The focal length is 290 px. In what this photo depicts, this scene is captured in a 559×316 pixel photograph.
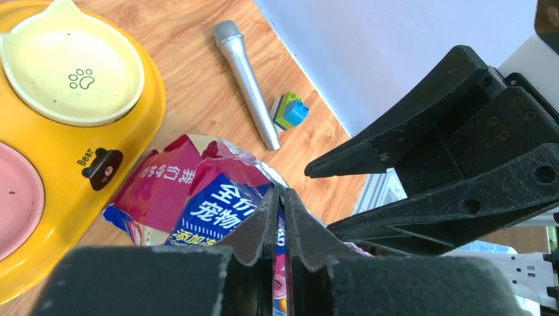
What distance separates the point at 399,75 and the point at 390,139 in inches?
19.86

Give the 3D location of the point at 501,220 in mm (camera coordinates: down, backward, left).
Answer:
(32, -146, -114)

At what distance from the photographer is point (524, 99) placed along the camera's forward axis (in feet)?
0.463

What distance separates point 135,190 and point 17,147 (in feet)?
0.372

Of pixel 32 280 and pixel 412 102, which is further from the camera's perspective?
pixel 32 280

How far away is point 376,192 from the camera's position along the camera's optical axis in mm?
750

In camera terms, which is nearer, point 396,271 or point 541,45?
point 396,271

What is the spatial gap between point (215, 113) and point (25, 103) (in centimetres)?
24.3

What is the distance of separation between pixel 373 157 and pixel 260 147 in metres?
0.348

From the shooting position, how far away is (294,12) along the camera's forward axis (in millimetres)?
634

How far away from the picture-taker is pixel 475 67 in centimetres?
15.4

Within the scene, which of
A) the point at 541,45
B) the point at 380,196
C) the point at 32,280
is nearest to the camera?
the point at 541,45

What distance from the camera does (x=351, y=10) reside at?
22.65 inches

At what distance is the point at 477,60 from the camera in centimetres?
15.7

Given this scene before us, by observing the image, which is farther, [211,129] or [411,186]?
[211,129]

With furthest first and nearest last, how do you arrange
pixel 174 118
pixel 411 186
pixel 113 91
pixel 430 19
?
pixel 430 19 → pixel 174 118 → pixel 113 91 → pixel 411 186

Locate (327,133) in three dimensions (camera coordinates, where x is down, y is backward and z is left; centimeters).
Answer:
(-5.5, -66.3, -10.9)

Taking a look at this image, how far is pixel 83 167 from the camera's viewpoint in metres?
0.316

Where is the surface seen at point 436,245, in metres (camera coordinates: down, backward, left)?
(0.056, -0.183, -0.101)

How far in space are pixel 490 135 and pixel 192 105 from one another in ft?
1.316

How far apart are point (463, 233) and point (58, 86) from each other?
1.341 ft

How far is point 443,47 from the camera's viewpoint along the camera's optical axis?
1.789ft

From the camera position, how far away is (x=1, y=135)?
0.279m
